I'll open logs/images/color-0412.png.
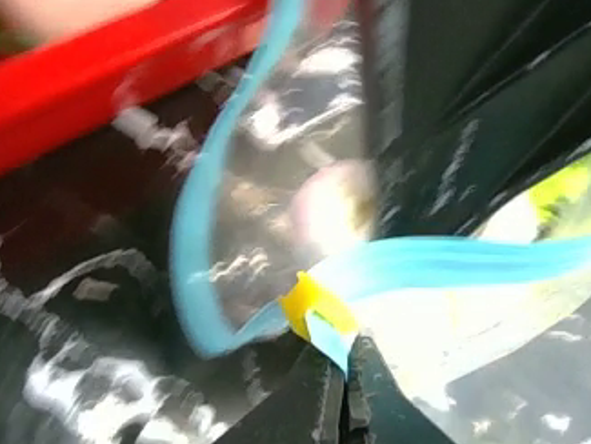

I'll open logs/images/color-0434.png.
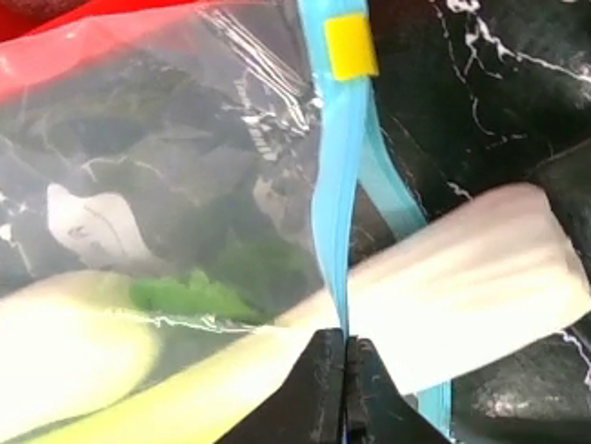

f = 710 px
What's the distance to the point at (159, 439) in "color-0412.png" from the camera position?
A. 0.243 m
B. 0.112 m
A. 0.243 m
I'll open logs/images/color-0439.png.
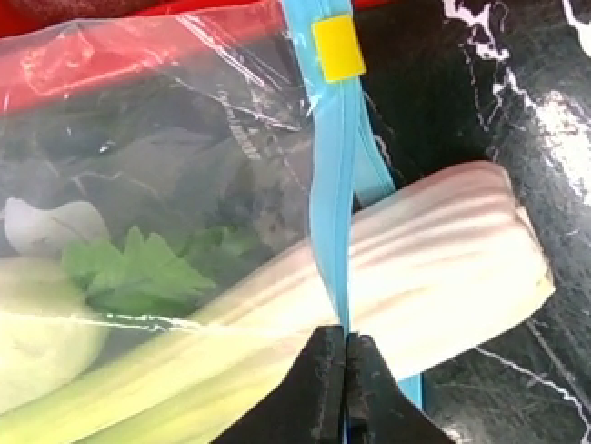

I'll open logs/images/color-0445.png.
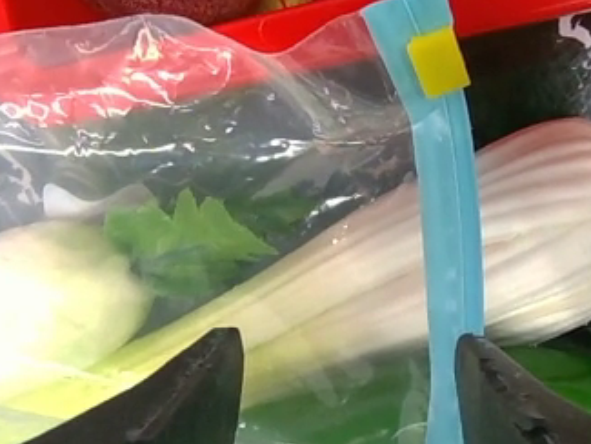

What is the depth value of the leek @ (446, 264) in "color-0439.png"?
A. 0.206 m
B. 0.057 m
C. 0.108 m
A. 0.206 m
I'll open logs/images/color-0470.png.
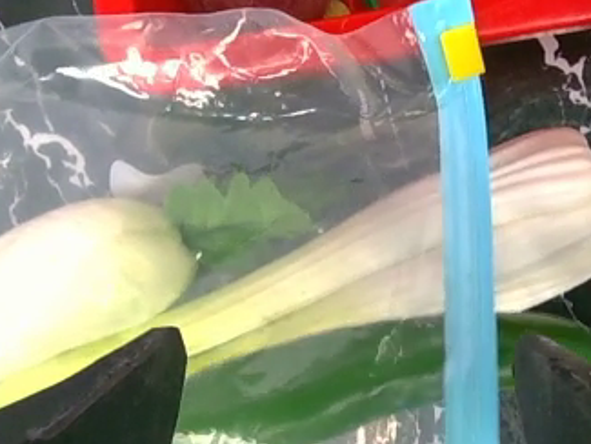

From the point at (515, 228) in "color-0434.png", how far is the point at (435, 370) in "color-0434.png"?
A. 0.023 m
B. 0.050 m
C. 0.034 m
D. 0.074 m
B. 0.050 m
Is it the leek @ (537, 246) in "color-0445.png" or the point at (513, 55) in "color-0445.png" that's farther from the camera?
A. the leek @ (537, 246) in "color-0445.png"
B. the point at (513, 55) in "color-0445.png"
B. the point at (513, 55) in "color-0445.png"
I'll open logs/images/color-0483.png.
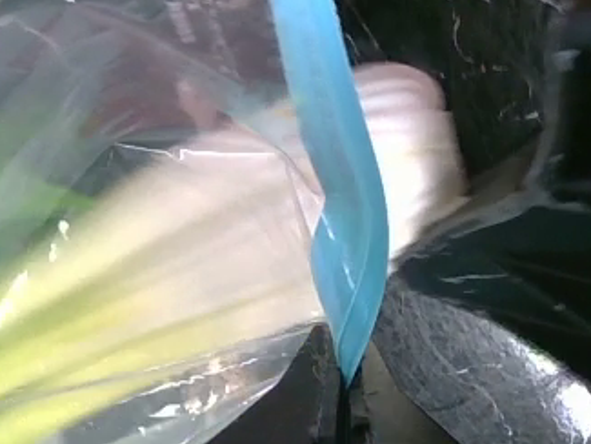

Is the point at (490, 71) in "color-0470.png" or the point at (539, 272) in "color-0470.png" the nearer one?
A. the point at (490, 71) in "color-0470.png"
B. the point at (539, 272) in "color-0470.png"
B. the point at (539, 272) in "color-0470.png"
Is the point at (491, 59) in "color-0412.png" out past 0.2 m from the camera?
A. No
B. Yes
A. No
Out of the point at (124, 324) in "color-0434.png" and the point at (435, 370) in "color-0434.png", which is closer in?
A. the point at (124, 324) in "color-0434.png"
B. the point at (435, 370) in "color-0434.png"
B. the point at (435, 370) in "color-0434.png"
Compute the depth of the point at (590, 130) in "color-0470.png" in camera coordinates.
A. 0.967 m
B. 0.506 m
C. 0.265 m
C. 0.265 m
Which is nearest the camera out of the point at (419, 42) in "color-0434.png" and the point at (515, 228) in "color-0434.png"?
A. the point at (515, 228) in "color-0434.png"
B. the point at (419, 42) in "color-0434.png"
A. the point at (515, 228) in "color-0434.png"
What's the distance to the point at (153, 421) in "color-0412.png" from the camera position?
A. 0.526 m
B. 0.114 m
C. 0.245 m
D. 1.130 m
C. 0.245 m
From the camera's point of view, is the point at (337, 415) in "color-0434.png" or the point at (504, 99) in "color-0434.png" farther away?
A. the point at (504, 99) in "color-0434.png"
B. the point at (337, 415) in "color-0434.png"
A. the point at (504, 99) in "color-0434.png"
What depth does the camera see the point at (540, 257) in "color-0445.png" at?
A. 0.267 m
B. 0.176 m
B. 0.176 m
